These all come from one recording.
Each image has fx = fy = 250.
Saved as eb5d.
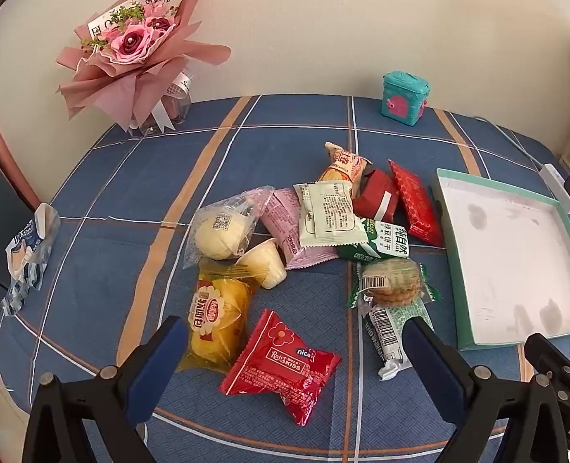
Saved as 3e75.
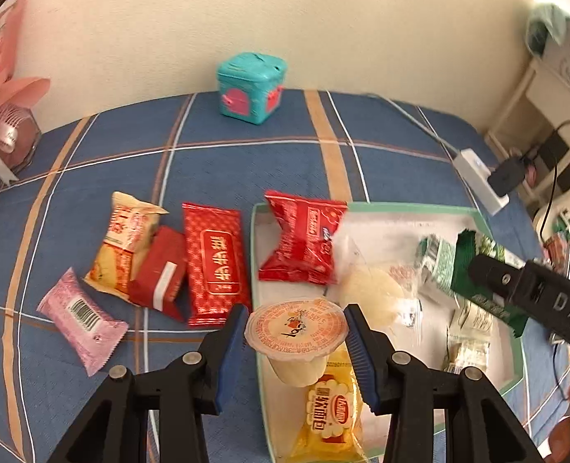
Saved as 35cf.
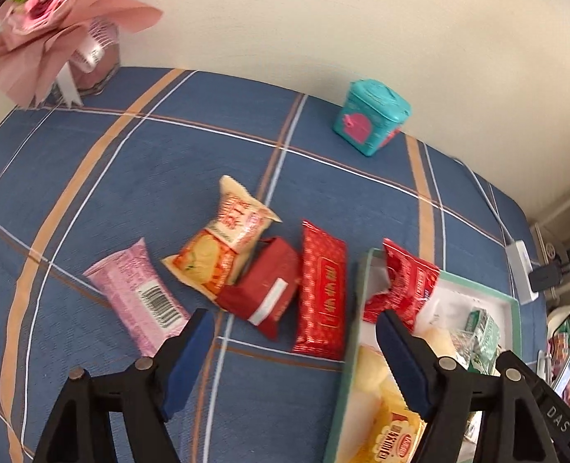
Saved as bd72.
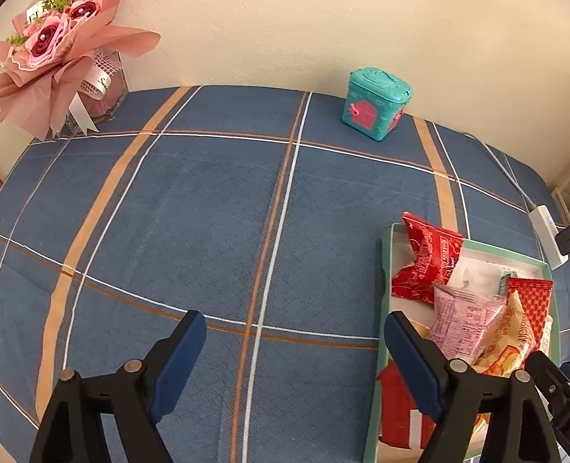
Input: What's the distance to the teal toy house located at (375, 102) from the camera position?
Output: 0.292 m.
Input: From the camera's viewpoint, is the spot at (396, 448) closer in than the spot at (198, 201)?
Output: Yes.
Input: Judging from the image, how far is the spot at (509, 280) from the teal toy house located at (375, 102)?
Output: 0.280 m.
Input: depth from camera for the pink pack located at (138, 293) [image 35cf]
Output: 0.165 m.
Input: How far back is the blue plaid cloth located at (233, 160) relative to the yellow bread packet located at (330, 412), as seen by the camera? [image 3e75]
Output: 0.164 m.
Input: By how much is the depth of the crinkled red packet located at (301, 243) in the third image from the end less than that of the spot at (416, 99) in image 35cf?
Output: 0.147 m.
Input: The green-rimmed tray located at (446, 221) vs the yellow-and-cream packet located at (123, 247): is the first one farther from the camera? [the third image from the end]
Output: Yes.
